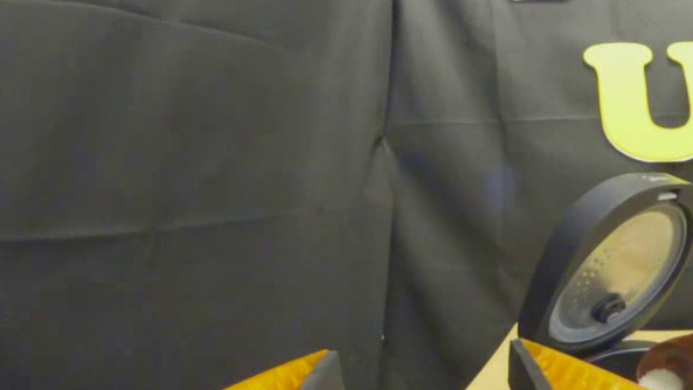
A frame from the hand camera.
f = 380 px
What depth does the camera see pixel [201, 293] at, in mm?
641 mm

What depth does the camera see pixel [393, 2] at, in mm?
1022 mm

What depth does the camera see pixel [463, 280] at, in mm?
923 mm

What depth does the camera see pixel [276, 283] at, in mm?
761 mm

